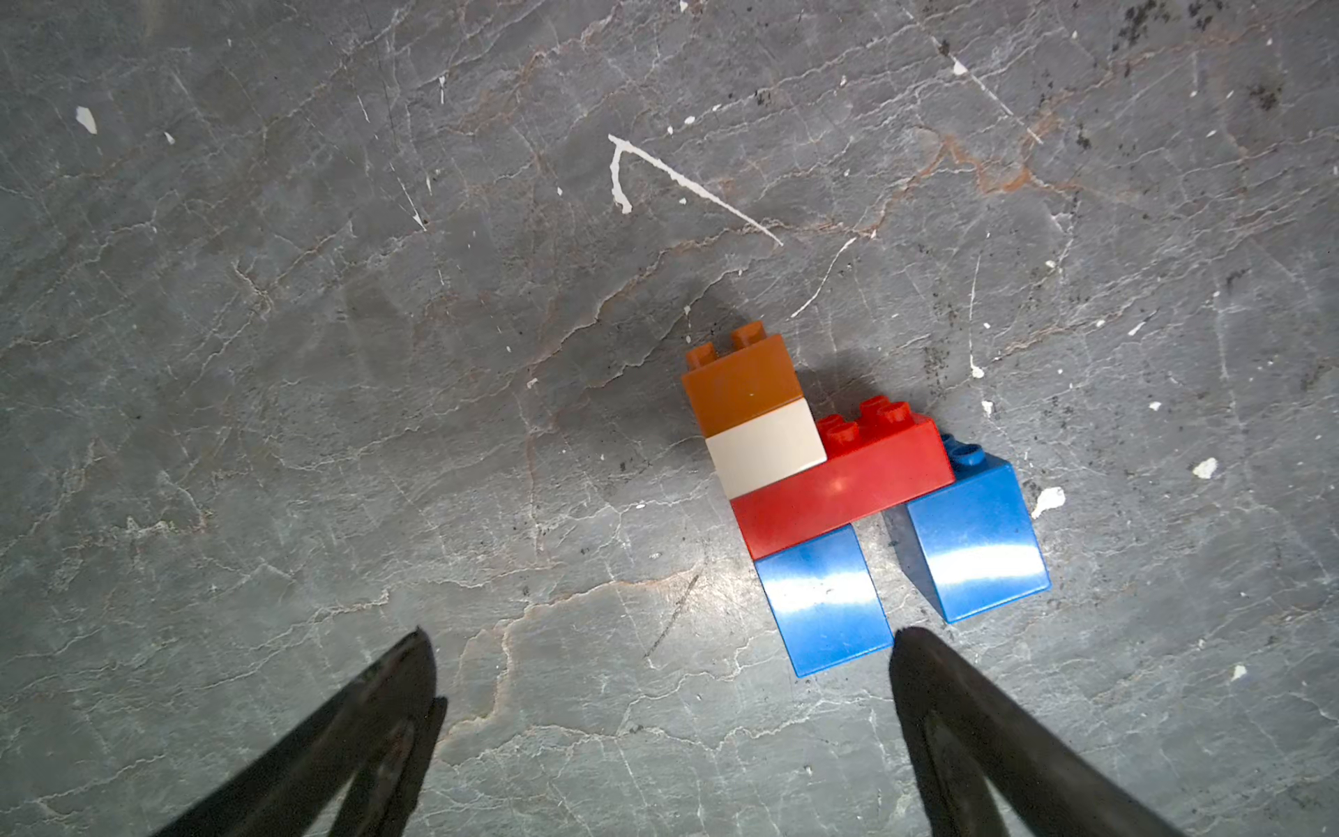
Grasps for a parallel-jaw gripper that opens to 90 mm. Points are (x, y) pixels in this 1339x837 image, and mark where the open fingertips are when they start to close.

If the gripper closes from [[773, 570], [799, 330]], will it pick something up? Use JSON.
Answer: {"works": false, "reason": "finger_hits_object"}

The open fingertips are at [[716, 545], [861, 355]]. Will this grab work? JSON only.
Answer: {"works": true}

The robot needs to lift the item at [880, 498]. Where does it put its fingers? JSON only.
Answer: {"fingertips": [[711, 507], [966, 403]]}

